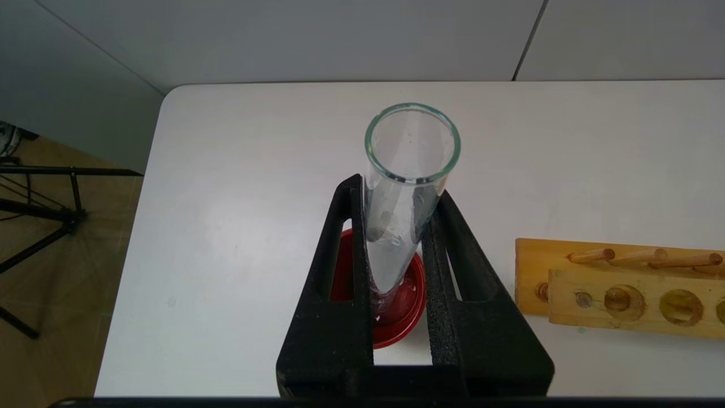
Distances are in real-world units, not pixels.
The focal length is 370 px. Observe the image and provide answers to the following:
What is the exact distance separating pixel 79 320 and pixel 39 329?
0.163m

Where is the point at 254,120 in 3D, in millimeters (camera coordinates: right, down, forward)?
(-117, -90, 408)

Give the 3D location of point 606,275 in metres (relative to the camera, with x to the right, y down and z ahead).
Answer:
(0.156, 0.046, 0.227)

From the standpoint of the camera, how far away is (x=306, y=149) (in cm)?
38.8

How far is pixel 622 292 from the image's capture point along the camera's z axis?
0.229 m

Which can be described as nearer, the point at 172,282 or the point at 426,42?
the point at 426,42

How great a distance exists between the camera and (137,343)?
0.366m

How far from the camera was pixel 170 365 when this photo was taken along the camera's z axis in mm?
354

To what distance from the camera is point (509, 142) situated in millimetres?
351

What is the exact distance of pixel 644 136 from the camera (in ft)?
1.083

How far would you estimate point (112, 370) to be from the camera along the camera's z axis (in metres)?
0.363

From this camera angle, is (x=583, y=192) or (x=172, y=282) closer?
(x=583, y=192)

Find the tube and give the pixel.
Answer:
(405, 192)

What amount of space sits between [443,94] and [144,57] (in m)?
0.315

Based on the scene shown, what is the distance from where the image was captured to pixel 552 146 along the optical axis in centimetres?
34.3

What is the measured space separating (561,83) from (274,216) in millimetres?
314

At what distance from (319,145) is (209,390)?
261mm

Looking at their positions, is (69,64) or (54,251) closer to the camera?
(69,64)
